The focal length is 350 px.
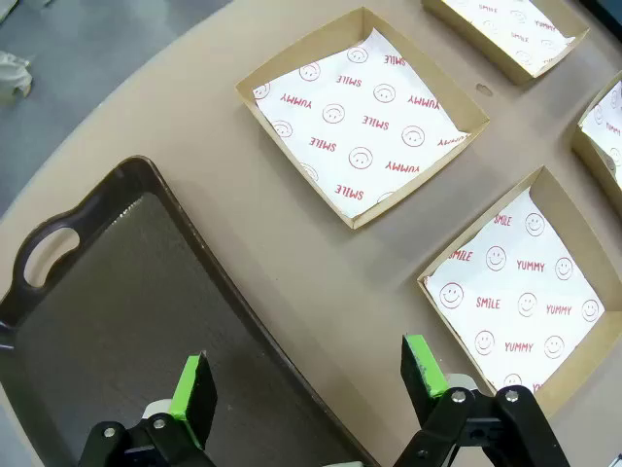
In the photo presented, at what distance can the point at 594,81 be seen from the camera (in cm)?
24.6

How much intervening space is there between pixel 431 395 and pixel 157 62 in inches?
13.96

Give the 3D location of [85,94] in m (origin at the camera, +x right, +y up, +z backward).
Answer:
(-0.781, 0.497, -0.975)

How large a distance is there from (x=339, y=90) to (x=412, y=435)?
27.1 cm

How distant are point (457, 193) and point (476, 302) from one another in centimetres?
8.1

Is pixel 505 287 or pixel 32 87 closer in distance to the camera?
pixel 505 287

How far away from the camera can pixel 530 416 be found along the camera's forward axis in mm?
77

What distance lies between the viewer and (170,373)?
0.244 metres

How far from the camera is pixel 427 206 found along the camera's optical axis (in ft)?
0.809

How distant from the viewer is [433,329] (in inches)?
9.16

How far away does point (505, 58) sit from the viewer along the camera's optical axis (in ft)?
0.772

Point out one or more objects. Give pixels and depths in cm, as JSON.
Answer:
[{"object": "dark tray", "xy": [96, 321], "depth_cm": 25.8}]

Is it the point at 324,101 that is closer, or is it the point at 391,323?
the point at 391,323

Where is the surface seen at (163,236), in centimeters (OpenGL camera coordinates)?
(-11.6, 0.1, -26.2)

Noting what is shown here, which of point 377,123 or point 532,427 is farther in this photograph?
point 377,123

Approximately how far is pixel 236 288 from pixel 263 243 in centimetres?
4.0

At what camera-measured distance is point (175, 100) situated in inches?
11.25

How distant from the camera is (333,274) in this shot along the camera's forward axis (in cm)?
24.6
